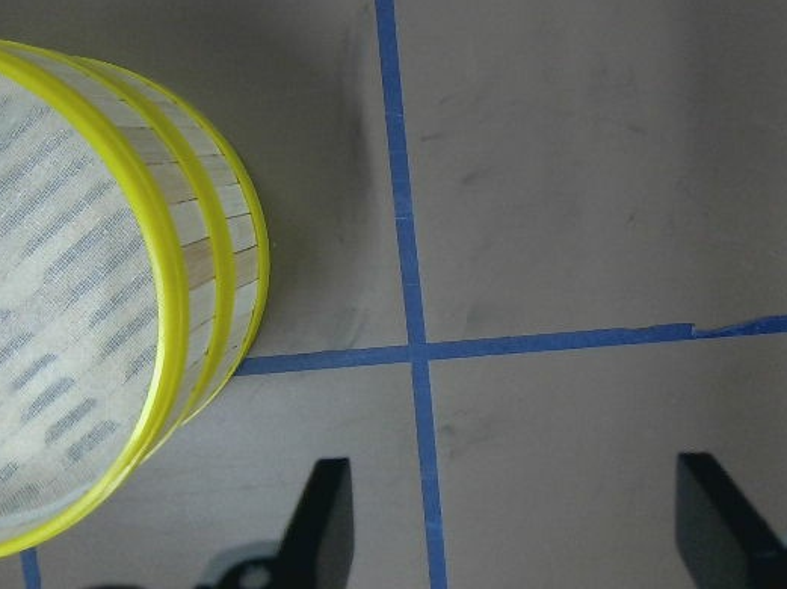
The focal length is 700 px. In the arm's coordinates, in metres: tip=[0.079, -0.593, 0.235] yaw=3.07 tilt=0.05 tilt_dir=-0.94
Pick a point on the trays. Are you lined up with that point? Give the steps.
Trays: pixel (70, 302)
Where the gripper would land: (495, 309)
Gap right in the image ≈ -0.185 m
Gap up in the image ≈ 0.021 m
Image right, in the arm's axes = (cos(yaw), sin(yaw)) = (cos(3.07), sin(3.07)) = (-0.997, 0.072)
Image up, in the arm's axes = (-sin(yaw), cos(yaw)) = (-0.072, -0.997)
Move = gap right × image right + gap up × image up = -0.185 × (-0.997, 0.072) + 0.021 × (-0.072, -0.997) = (0.183, -0.034) m
Target = tip + move = (0.079, -0.593) + (0.183, -0.034) = (0.262, -0.627) m
Distance to move = √(0.183² + (-0.034)²) = 0.186 m
Lined up (within 0.02 m)? 0.186 ≥ 0.02, so no
